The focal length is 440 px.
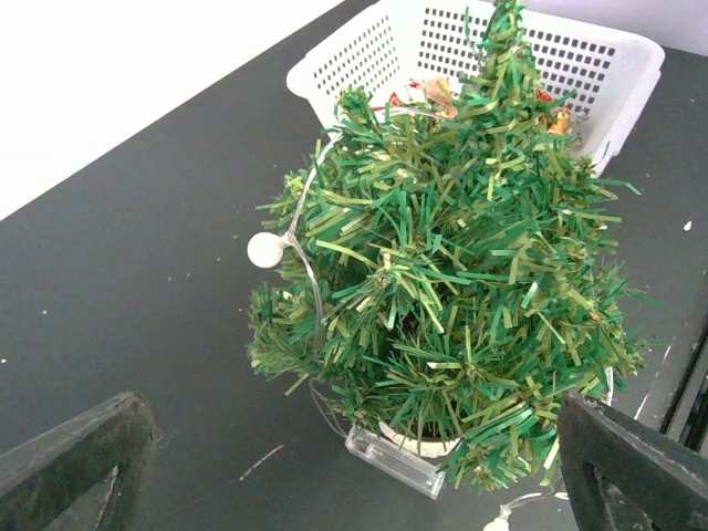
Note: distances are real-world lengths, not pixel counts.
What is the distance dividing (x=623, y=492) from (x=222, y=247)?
0.462m

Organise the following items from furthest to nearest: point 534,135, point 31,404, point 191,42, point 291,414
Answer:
point 191,42 → point 31,404 → point 291,414 → point 534,135

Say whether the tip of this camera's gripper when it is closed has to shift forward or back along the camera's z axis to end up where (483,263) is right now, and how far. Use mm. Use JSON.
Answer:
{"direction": "forward", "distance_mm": 49}

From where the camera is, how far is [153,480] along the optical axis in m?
0.353

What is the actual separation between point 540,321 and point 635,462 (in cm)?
7.2

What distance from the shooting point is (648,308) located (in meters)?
0.401

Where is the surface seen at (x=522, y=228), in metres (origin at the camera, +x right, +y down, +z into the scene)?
(0.054, -0.013, 0.140)

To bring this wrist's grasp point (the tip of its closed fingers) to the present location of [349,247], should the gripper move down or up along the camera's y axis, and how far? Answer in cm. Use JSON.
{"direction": "up", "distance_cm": 4.2}

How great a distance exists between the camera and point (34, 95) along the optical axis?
517mm

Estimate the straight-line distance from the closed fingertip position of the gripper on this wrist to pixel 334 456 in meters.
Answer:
0.283

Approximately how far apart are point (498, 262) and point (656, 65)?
449mm

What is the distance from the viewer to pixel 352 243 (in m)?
0.170

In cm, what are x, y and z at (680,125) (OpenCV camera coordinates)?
(40.6, -17.9, 53.7)

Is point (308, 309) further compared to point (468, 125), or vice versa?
point (308, 309)

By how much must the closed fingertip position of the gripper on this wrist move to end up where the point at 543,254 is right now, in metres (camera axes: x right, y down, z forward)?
(0.053, -0.037, 0.029)

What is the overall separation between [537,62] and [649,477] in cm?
58.2

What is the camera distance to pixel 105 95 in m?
0.578

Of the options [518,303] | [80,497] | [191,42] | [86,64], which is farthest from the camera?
[191,42]

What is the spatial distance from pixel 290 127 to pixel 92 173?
0.911 ft

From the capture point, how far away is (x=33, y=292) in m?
0.479

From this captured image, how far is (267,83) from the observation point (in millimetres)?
677

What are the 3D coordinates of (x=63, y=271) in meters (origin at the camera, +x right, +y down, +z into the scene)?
(-0.334, 0.003, 0.492)

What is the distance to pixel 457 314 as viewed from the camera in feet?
0.476

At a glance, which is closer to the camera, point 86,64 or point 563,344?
point 563,344

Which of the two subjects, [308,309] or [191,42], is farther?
[191,42]

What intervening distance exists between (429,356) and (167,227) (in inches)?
17.93

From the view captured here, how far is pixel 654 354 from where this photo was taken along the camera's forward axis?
0.375 meters
